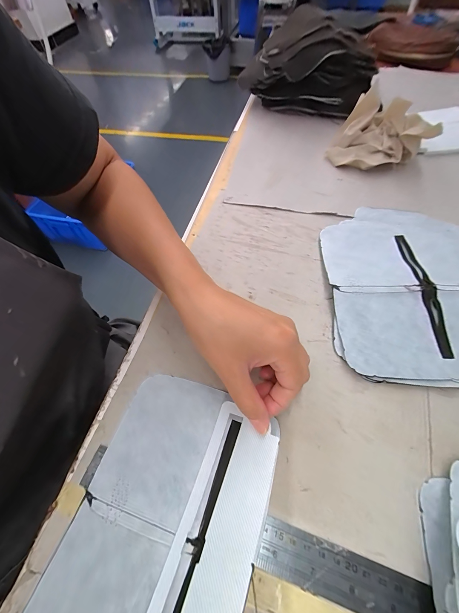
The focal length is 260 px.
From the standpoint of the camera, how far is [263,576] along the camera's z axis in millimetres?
176

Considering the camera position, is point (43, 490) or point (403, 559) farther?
point (43, 490)

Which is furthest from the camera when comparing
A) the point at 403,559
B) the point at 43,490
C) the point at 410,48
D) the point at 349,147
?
the point at 410,48

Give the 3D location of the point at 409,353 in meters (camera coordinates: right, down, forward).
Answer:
(0.169, 0.044, 0.246)

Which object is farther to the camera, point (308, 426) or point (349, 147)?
point (349, 147)

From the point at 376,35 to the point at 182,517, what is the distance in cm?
90.9

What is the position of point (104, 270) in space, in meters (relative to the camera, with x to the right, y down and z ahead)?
(-0.221, -0.064, 0.463)

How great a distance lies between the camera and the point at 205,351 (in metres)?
0.197

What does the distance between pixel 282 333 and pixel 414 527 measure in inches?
6.68

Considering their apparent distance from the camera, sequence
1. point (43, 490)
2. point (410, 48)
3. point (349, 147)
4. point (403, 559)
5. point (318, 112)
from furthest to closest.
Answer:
point (410, 48) > point (318, 112) > point (349, 147) > point (43, 490) > point (403, 559)

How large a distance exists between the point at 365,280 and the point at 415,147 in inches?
10.73

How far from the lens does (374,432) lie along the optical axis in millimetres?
222

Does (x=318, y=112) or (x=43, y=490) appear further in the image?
(x=318, y=112)

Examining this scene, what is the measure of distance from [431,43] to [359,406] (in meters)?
0.822

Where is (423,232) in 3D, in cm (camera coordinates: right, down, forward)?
(23.9, -9.2, 32.3)

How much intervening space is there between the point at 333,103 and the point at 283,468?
56.7cm

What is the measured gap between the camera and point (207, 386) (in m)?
0.242

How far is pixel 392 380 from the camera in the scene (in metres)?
0.236

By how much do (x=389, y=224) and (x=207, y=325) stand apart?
28.9 cm

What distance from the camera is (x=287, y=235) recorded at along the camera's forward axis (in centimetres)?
34.3

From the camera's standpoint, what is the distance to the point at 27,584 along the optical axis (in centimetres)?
17.2

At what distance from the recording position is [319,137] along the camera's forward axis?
0.464m

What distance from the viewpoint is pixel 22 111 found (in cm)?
17.8
